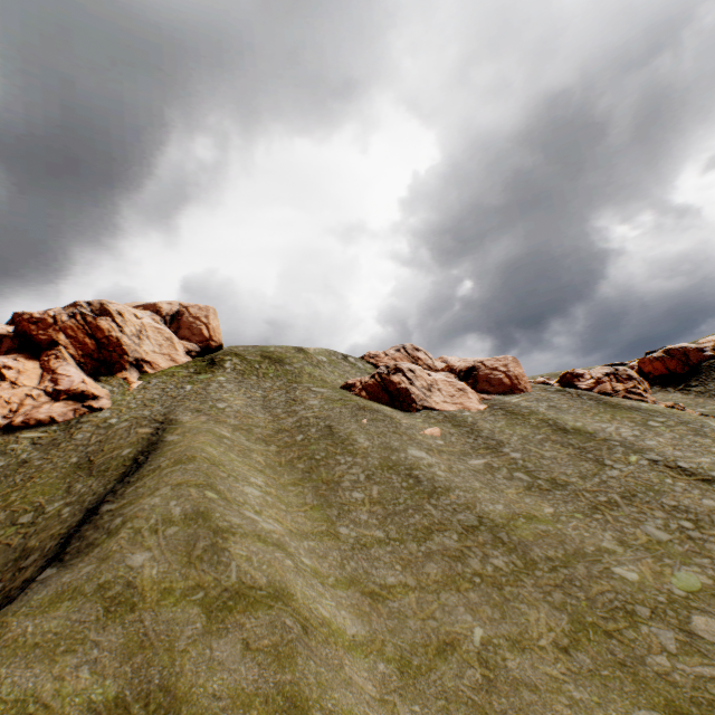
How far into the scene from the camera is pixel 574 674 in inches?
527

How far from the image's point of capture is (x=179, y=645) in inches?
437

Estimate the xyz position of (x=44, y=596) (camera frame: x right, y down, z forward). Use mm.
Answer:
(-10834, 8246, 12359)

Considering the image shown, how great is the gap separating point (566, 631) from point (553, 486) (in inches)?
478

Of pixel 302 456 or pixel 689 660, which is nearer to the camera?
pixel 689 660

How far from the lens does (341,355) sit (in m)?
67.8

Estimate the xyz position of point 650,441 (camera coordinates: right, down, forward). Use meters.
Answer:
(24.56, 7.06, 29.94)

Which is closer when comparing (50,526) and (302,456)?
(50,526)

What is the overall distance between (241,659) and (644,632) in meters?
16.1

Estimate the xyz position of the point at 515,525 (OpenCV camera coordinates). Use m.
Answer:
(9.42, 10.02, 21.31)

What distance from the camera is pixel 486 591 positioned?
16.9 meters

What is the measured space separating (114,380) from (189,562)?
3835cm

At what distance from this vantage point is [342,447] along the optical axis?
30.4m

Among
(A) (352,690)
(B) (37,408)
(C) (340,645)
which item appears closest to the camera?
(A) (352,690)

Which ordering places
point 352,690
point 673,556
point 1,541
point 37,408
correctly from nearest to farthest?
point 352,690 → point 673,556 → point 1,541 → point 37,408

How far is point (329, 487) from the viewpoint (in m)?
24.9

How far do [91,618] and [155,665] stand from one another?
2786 mm

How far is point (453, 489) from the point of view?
80.6ft

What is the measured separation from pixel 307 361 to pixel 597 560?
4613 centimetres

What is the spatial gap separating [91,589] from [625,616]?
70.2 ft

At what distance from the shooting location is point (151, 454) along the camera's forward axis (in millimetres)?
25500

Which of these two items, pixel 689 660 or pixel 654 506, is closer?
pixel 689 660

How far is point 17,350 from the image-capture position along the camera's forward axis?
134 feet
